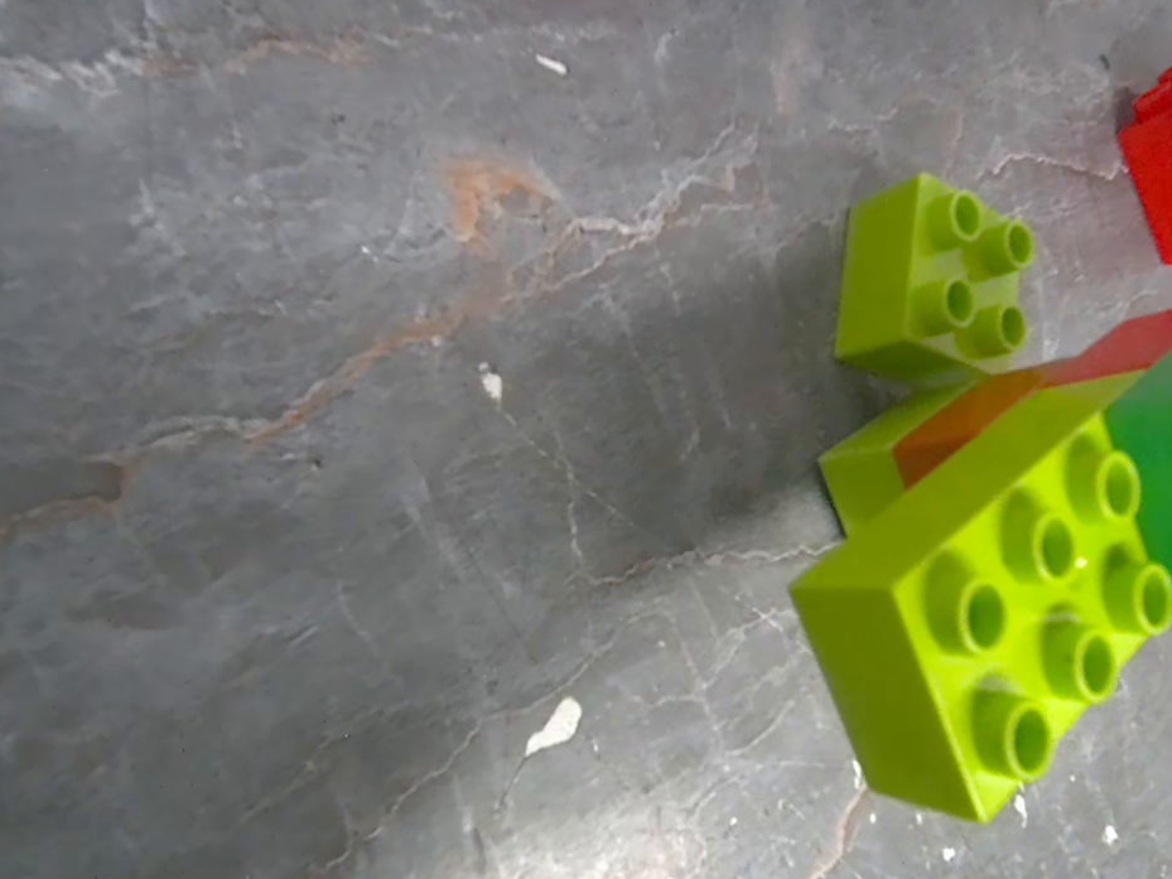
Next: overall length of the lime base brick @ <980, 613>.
5.2cm.
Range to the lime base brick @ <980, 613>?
10.8cm.
